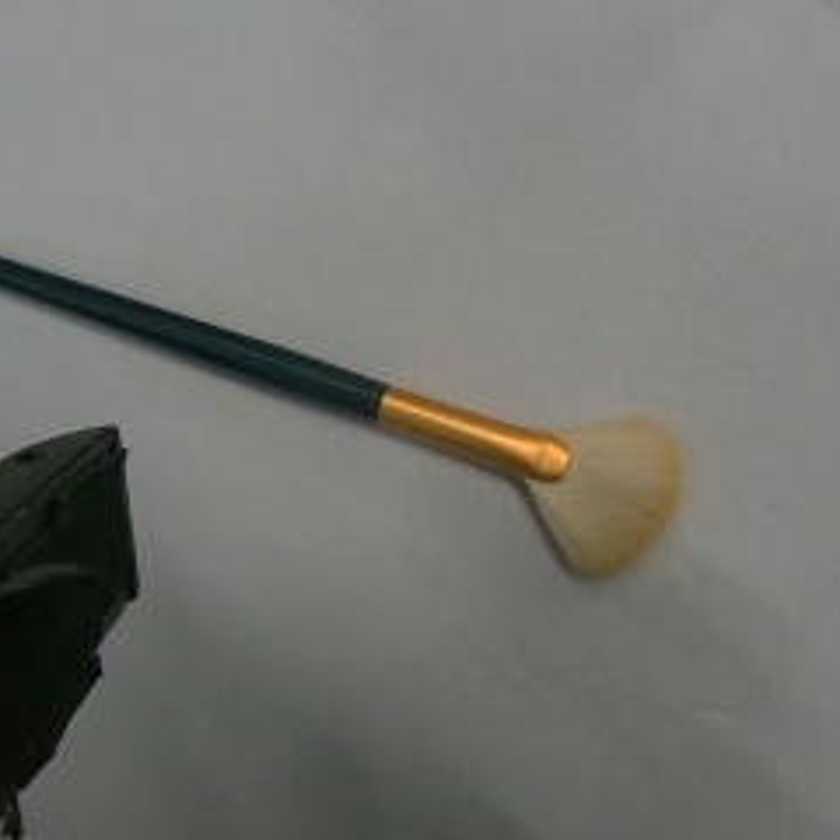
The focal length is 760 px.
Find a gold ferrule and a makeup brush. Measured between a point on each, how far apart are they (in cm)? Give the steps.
Gold ferrule: pixel (526, 453), depth ~ 13.7 cm
Makeup brush: pixel (600, 470), depth ~ 13.6 cm
Gap across the image ~ 1.3 cm
Depth gap = 13.7 - 13.6 = 0.1 cm
Straight-line distance = sqrt(gap across the image**2 + depth gap**2) = sqrt(1.3**2 + 0.1**2) = 1.3 cm
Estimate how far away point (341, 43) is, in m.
0.16
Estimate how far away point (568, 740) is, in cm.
13.5
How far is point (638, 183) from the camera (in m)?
0.15
